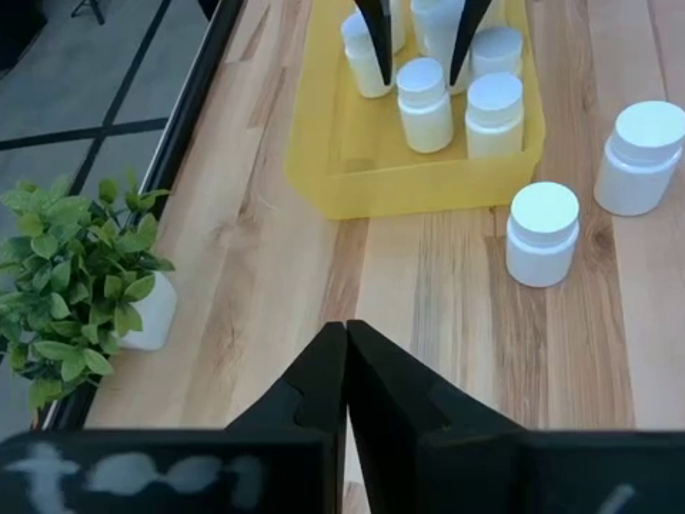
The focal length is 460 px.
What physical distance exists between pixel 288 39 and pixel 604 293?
43.9 cm

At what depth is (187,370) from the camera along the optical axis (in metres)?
0.372

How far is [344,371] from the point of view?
0.261 ft

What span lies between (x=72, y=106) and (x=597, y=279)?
2648 mm

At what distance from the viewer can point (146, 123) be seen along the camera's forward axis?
2.009 m

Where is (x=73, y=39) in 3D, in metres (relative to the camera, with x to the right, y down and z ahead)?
(-1.633, -1.322, 2.675)

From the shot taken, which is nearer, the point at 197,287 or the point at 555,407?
the point at 555,407

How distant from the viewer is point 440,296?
0.342m

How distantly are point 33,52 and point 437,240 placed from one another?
339.1 cm

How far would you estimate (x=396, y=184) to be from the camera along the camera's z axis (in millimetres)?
342

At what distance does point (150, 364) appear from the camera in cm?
38.4

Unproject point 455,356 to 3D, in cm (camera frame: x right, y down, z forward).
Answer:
(7.6, 6.7, 31.8)

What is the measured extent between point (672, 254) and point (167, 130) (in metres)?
0.481

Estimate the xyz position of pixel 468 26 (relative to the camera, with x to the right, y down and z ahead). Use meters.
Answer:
(0.088, -0.162, 0.333)

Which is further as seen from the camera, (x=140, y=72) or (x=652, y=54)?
(x=140, y=72)

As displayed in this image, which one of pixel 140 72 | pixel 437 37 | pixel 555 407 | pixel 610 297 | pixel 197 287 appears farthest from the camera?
pixel 140 72

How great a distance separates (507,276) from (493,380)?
75mm

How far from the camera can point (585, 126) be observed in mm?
376

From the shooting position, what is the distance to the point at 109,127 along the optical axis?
208.9 centimetres

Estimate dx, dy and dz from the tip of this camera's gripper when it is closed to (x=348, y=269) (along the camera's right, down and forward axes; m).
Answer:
(0.003, -0.010, 0.265)

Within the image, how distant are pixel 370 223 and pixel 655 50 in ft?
0.878

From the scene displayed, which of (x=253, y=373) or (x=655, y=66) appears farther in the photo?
(x=655, y=66)

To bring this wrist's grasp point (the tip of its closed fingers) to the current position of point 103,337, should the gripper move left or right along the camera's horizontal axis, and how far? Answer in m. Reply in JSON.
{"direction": "left", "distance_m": 0.168}

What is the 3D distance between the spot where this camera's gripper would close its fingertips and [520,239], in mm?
209

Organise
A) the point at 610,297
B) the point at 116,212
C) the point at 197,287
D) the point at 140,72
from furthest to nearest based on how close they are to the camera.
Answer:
the point at 140,72 → the point at 197,287 → the point at 116,212 → the point at 610,297

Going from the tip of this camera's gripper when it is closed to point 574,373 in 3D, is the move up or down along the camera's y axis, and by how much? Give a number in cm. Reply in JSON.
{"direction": "down", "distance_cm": 5.2}

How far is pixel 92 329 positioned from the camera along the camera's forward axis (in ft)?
0.981
